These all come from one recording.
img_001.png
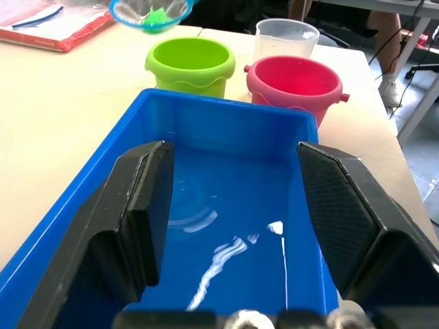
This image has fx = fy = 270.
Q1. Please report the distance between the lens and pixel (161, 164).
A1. 7.2cm.

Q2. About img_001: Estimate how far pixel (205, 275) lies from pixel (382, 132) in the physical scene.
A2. Straight line: 34.7cm.

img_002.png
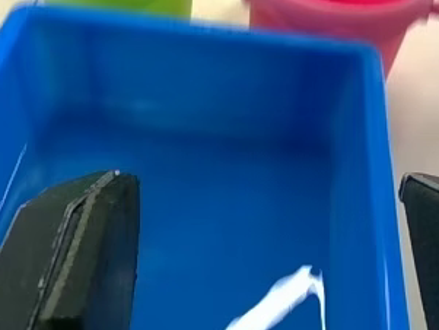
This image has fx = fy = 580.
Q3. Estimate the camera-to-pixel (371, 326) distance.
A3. It's roughly 19.2cm from the lens.

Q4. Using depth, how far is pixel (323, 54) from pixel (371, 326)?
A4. roughly 15.0cm

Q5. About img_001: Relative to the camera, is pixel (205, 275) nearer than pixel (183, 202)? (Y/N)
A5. Y

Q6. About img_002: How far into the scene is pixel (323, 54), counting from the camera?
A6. Around 29.3cm.

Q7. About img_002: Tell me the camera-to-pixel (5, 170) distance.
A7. I'd say 28.3cm.

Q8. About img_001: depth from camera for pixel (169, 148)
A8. About 8.6cm.

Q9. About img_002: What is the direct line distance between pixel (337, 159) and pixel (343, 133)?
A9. It comes to 1.4cm.

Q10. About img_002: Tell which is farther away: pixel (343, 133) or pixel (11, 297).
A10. That would be pixel (343, 133).

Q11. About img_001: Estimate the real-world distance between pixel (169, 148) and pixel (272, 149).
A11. ~23.1cm

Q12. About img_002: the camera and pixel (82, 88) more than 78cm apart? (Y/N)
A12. N

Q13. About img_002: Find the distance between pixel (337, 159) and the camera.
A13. Depth: 29.7cm.

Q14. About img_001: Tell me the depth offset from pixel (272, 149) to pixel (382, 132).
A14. 9.8cm behind.

